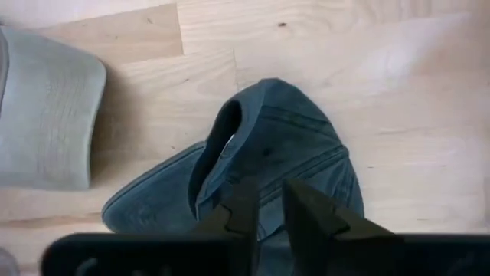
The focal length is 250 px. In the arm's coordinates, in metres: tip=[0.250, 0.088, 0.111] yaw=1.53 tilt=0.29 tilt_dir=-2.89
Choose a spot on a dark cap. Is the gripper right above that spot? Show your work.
Dark cap: at (267, 153)
Where the gripper would land: (269, 150)
Error right in the image ≈ -0.002 m
Error up in the image ≈ -0.003 m
Image right, in the arm's axes = (cos(yaw), sin(yaw)) = (cos(1.53), sin(1.53)) = (0.041, 0.999)
Image up, in the arm's axes = (-sin(yaw), cos(yaw)) = (-0.999, 0.041)
Move = error right × image right + error up × image up = -0.002 × (0.041, 0.999) + (-0.003) × (-0.999, 0.041) = (0.003, -0.002) m
Goal = tip + move = (0.250, 0.088) + (0.003, -0.002) = (0.253, 0.086) m
Length of the move = √(0.003² + (-0.002)²) = 0.004 m
Lined up (within 0.02 m)? 0.004 < 0.02, so yes
